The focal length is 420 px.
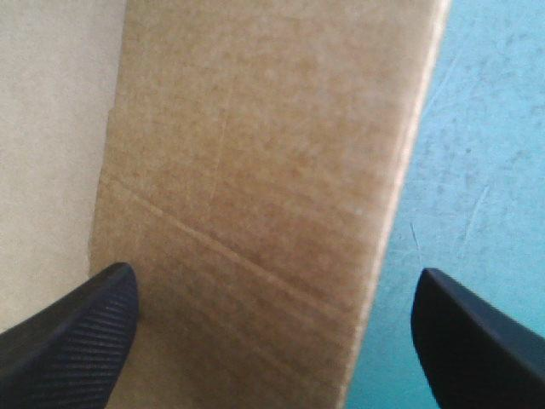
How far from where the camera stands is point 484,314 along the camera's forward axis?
9.3cm

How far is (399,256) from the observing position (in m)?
0.19

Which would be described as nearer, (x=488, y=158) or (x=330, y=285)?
(x=330, y=285)

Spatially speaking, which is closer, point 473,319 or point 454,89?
point 473,319

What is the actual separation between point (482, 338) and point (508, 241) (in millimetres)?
119

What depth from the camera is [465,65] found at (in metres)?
0.18

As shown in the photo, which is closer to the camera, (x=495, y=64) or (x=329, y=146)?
(x=329, y=146)

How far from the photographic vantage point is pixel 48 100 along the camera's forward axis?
180 mm

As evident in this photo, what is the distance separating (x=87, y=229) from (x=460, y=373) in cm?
15.6

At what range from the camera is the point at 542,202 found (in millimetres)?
186

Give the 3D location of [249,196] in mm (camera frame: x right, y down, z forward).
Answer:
(-5, 3, 98)

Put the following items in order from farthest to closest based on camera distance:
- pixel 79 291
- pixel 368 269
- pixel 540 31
pixel 540 31
pixel 79 291
pixel 368 269

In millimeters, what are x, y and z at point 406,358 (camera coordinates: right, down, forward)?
(63, 80, 196)

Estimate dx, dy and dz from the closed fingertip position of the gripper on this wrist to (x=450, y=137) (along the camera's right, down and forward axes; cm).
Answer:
(7.6, -5.2, 6.0)

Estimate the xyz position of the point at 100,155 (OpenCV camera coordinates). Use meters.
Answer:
(-0.074, -0.013, 0.183)

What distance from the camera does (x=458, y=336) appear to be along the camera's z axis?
97 mm

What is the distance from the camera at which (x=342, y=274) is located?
0.08 metres

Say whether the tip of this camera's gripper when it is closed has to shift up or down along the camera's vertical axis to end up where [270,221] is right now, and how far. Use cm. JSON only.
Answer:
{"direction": "up", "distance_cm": 2.4}

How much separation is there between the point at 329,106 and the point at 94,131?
131 millimetres

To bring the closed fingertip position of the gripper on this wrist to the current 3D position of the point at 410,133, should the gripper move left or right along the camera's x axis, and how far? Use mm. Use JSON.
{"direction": "right", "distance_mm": 23}

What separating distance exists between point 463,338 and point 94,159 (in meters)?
0.15

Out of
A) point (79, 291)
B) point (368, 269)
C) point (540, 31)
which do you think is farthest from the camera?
point (540, 31)

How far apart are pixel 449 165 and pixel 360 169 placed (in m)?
0.12

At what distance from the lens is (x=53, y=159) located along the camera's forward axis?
0.18 metres

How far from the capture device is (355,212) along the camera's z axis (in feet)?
0.26

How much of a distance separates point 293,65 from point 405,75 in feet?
0.08

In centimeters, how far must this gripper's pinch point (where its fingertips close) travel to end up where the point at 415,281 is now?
9.5
